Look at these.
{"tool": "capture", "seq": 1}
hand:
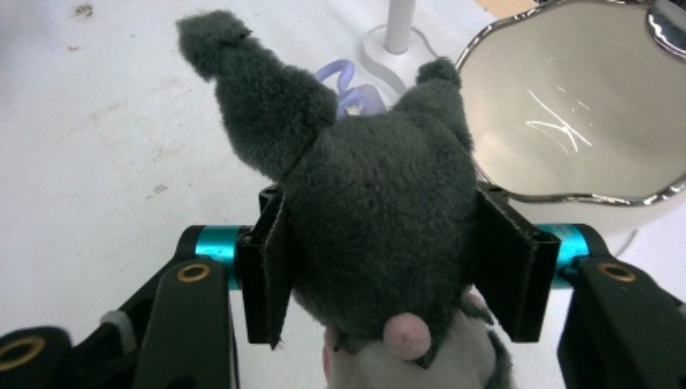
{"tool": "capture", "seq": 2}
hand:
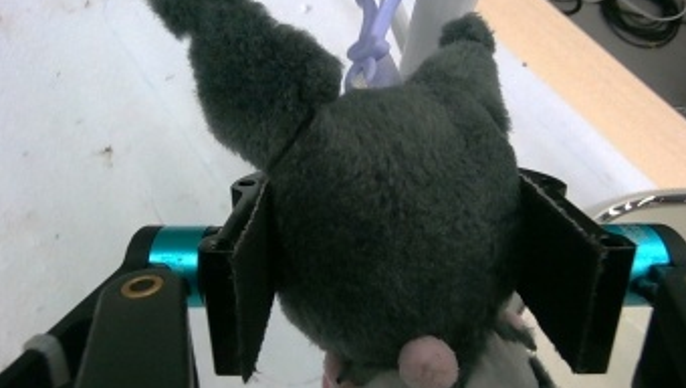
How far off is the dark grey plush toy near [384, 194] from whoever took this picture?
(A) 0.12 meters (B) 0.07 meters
B
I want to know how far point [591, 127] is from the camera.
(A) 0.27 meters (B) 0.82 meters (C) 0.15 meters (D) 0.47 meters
A
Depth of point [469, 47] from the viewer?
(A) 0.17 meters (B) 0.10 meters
B
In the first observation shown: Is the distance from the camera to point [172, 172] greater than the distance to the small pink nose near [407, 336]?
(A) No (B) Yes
B
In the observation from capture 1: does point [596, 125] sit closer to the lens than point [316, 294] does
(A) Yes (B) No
B
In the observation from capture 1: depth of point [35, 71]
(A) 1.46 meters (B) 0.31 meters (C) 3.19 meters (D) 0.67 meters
B
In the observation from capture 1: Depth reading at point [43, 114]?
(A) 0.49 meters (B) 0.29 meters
B
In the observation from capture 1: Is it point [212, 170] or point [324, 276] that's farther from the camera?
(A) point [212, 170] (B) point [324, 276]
A
